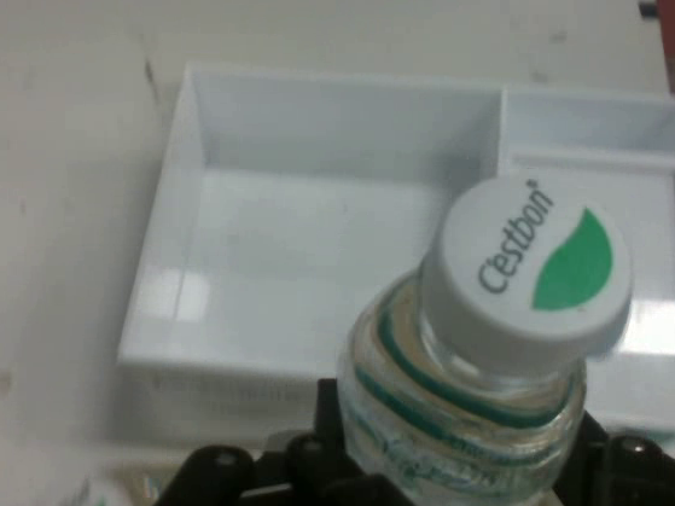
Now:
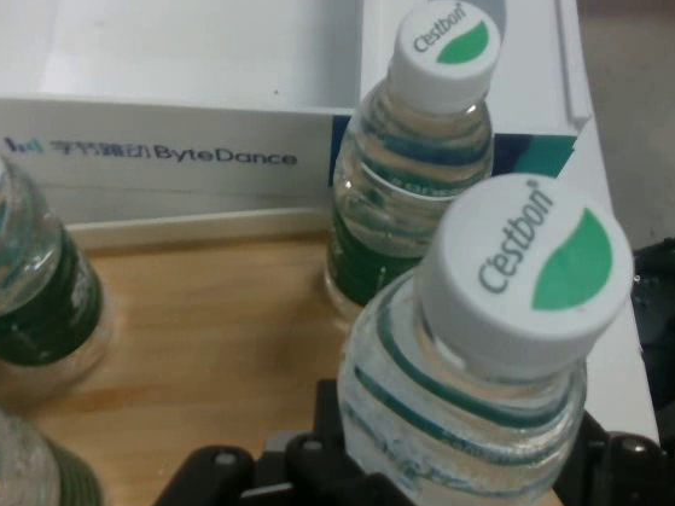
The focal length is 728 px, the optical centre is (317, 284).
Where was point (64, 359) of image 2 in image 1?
out of view
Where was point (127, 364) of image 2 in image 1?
out of view
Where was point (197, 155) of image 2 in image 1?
hidden
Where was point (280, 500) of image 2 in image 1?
moved
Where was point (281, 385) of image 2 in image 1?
out of view
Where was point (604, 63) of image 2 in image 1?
out of view
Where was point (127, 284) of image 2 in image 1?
out of view
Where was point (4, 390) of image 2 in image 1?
out of view
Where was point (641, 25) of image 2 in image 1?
out of view
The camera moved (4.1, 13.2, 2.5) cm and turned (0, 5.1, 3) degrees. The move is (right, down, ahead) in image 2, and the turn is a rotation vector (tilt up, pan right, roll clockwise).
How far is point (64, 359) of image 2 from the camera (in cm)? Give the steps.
In image 1: out of view, so can't triangulate
Depth ≈ 34.0 cm
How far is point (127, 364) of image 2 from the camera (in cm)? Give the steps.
In image 1: out of view, so can't triangulate
Depth ≈ 37.1 cm
